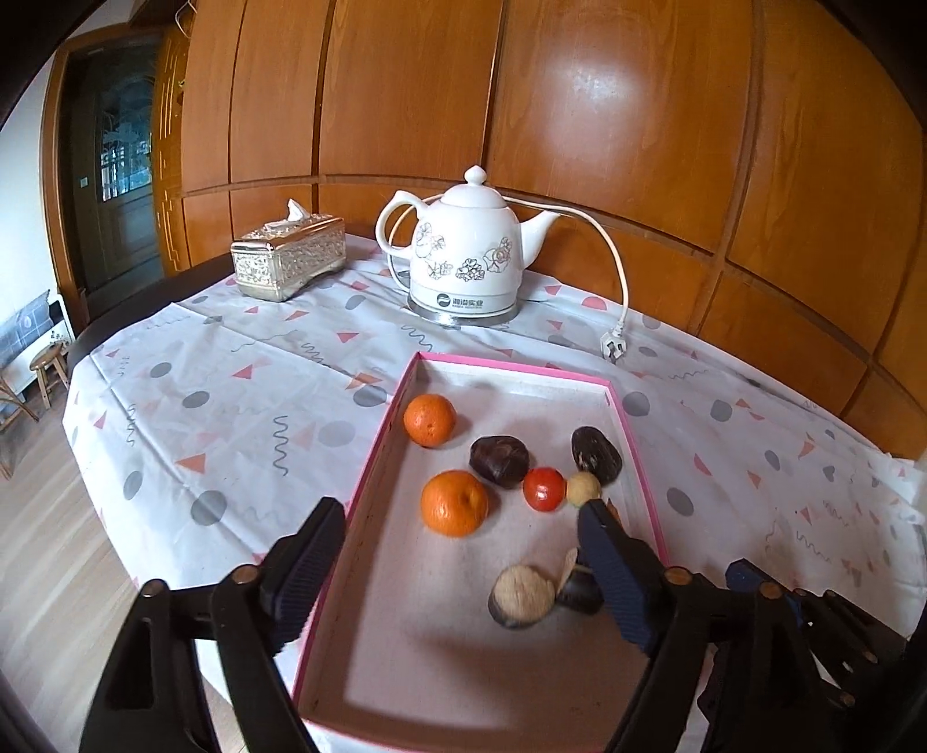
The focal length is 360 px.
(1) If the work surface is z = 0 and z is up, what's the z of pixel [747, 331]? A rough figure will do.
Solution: 3 in
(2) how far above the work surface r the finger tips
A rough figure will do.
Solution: 4 in
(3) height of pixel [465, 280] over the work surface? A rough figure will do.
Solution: 2 in
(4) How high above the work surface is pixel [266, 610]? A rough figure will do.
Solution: 5 in
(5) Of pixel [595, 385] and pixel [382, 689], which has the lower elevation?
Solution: pixel [382, 689]
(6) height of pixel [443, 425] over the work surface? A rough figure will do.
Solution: 1 in
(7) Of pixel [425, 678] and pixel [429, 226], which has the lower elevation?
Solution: pixel [425, 678]
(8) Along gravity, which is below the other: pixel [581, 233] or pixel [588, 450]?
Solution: pixel [588, 450]
